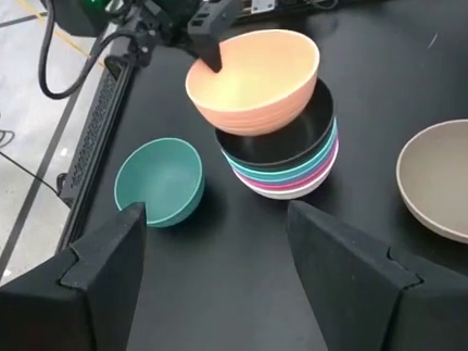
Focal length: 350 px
**Which way across the photo must the teal bowl @ (160, 180) be dragged so that it reaches the peach-orange bowl @ (268, 64)? Answer right or left.**
right

**Measured against the light blue bowl @ (276, 177), does the teal bowl @ (160, 180) sit left or right in the frame?**
left

**width of the peach-orange bowl @ (268, 64) more than 8 inches? True or false?**
false

